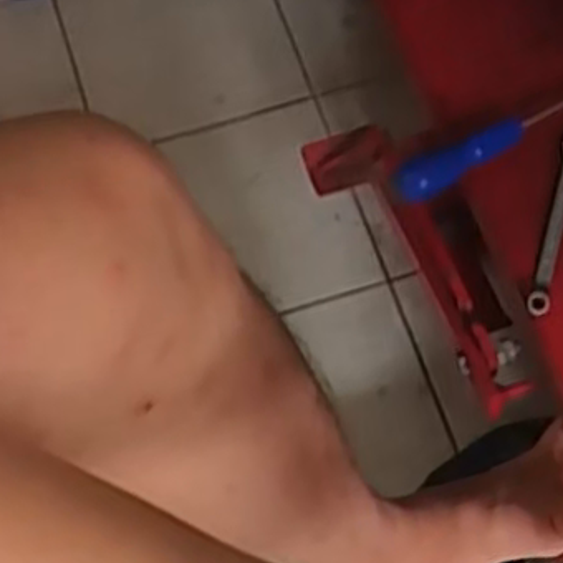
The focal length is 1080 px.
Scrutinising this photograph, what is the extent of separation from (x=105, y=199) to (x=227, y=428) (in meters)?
0.143

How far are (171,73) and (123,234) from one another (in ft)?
2.085

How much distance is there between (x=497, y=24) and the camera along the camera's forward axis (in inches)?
29.71

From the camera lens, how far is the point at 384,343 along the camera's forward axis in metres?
0.848

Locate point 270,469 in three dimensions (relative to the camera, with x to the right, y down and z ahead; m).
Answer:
(-0.005, 0.085, 0.484)

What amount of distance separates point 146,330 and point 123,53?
655 millimetres

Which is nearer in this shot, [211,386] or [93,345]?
[93,345]

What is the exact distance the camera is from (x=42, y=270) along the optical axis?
32.0 cm

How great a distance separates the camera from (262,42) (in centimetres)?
94.1

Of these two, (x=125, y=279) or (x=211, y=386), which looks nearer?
(x=125, y=279)

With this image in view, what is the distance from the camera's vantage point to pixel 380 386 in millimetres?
838

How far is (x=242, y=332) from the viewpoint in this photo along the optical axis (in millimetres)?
435

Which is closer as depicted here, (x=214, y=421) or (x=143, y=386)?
(x=143, y=386)

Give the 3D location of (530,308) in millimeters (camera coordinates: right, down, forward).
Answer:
(156, 17, 670)

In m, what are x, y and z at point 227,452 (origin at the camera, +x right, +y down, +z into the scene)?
(-0.023, 0.072, 0.452)

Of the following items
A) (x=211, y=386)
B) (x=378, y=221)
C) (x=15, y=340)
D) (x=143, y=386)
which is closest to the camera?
(x=15, y=340)

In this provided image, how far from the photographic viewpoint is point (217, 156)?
949 millimetres

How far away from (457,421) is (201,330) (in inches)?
18.02

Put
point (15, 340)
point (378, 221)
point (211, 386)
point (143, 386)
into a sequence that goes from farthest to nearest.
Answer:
point (378, 221) > point (211, 386) > point (143, 386) > point (15, 340)

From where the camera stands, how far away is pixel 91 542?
24.9cm

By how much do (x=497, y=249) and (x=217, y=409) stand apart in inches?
12.67

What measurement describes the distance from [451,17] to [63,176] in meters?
0.499

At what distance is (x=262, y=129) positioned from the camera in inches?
37.21
